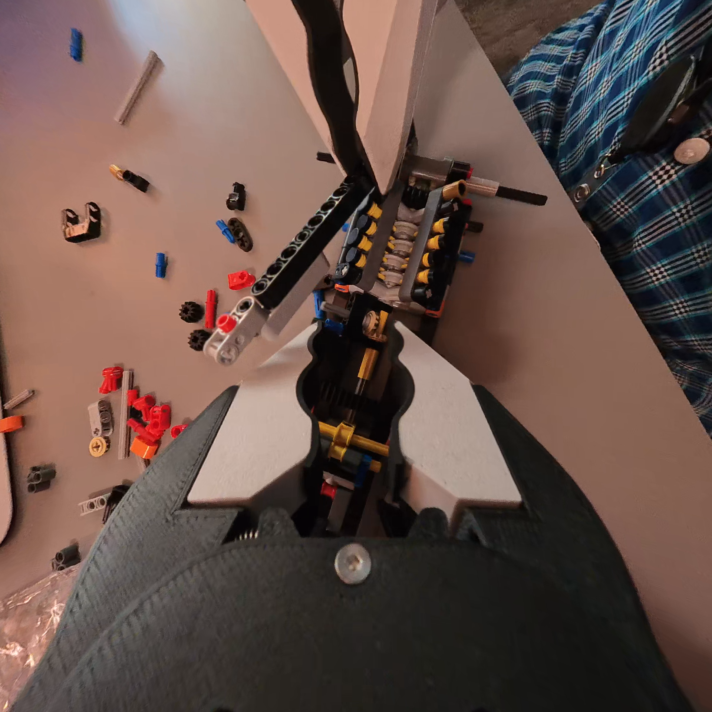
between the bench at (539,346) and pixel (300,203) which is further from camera pixel (300,203)
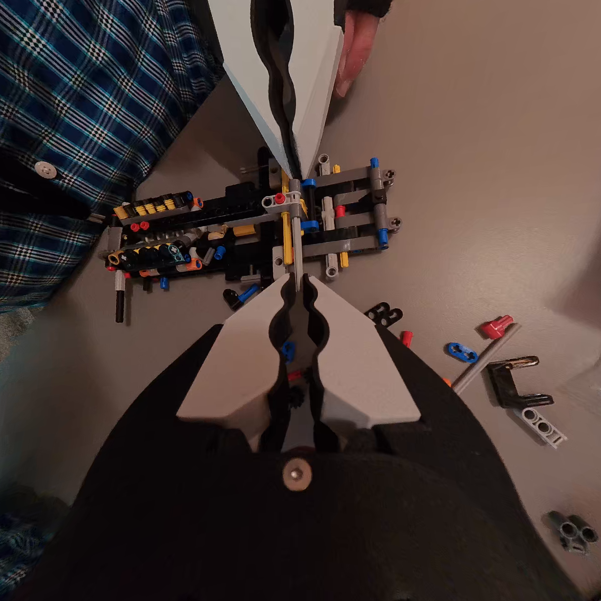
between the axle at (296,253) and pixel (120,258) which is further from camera pixel (120,258)
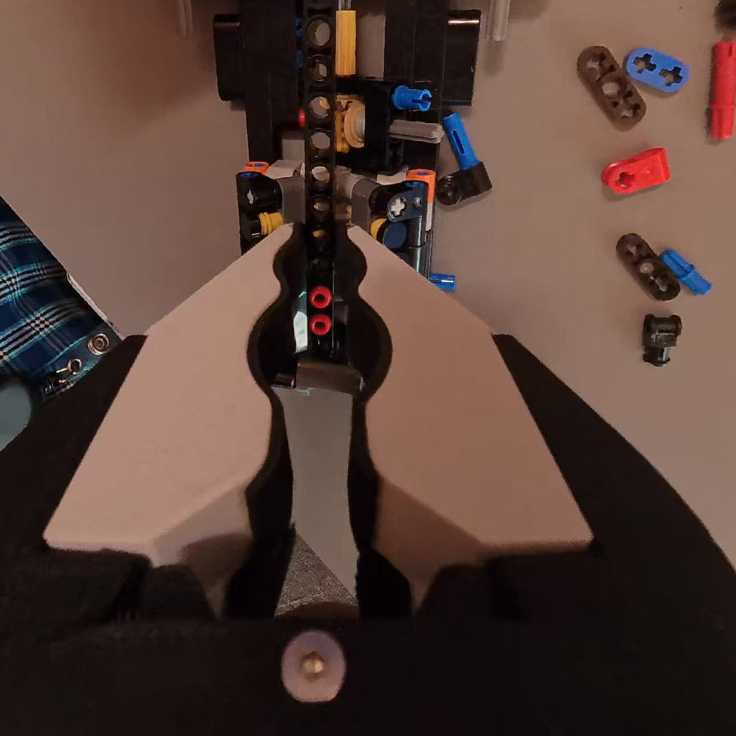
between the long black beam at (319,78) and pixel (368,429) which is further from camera long black beam at (319,78)
